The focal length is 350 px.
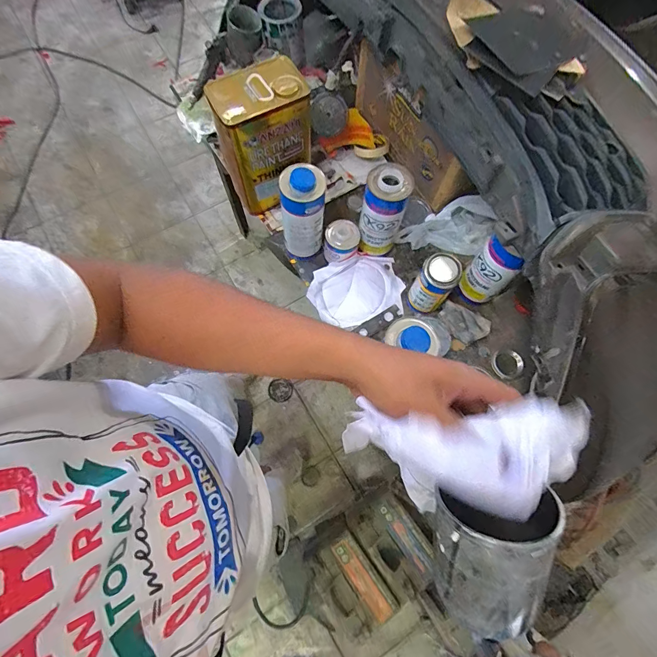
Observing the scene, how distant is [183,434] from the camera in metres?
0.356

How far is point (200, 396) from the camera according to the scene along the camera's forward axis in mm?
607

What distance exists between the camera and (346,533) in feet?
3.526

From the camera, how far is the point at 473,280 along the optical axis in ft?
2.354

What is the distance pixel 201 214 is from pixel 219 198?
143 mm

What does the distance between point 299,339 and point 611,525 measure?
1.359 m

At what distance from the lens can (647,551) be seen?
3.573ft

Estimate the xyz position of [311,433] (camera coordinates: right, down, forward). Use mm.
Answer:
(-65, 412, 1386)

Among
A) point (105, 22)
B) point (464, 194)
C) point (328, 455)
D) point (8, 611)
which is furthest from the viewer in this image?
point (105, 22)

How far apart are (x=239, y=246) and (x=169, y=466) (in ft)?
4.841

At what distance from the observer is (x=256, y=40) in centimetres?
90.4

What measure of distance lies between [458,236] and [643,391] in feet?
1.493

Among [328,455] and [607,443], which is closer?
[607,443]

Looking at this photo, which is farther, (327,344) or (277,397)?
(277,397)

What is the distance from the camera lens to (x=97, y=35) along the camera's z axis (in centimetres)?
200.7

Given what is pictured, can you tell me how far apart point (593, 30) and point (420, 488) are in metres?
0.898

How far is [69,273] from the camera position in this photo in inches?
10.14

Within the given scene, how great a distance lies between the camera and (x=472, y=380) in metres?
0.275

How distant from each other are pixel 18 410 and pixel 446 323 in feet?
2.315

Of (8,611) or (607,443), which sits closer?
(8,611)

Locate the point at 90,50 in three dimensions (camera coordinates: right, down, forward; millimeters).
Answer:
(-1366, -1594, 2035)

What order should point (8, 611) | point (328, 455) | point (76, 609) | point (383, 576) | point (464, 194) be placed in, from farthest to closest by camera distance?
1. point (328, 455)
2. point (383, 576)
3. point (464, 194)
4. point (76, 609)
5. point (8, 611)

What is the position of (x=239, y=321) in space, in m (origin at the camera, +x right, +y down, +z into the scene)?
(-0.073, -0.006, 0.291)
